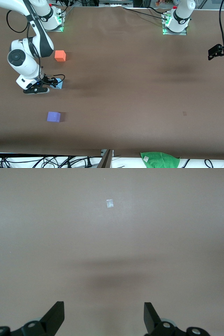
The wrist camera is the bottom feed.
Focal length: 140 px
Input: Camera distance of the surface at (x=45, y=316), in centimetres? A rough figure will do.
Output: Its depth is about 12 centimetres.
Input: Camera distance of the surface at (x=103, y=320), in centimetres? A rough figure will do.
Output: Its depth is about 63 centimetres.
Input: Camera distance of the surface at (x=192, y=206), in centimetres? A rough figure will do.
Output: Its depth is about 52 centimetres.
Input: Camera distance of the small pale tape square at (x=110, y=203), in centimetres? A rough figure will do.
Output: Its depth is about 53 centimetres.
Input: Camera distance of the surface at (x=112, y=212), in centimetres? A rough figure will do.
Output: Its depth is about 54 centimetres.
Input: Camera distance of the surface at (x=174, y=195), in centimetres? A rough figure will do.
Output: Its depth is about 52 centimetres.
